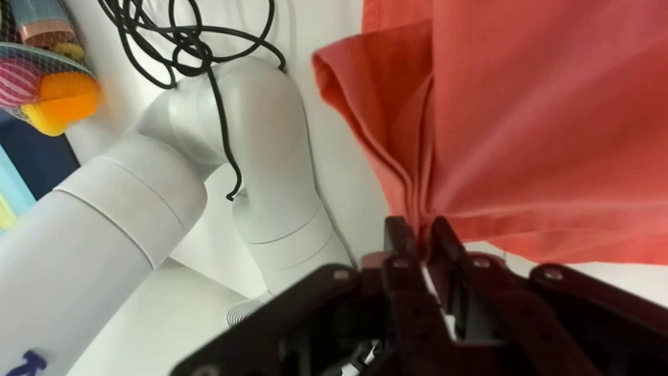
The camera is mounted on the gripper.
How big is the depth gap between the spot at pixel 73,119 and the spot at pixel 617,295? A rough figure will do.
The spot at pixel 73,119 is 0.32 metres farther back.

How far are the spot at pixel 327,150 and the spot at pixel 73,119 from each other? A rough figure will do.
It comes to 0.29 metres.

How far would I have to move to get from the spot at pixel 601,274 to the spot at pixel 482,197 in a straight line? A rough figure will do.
They're about 0.13 metres apart.

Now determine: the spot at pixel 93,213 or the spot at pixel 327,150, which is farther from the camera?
The spot at pixel 327,150 is the more distant one.

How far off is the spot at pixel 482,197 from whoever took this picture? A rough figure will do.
Roughly 0.16 metres.

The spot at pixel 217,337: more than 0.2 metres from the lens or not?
No

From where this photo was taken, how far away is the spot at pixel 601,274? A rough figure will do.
0.24 metres or so.

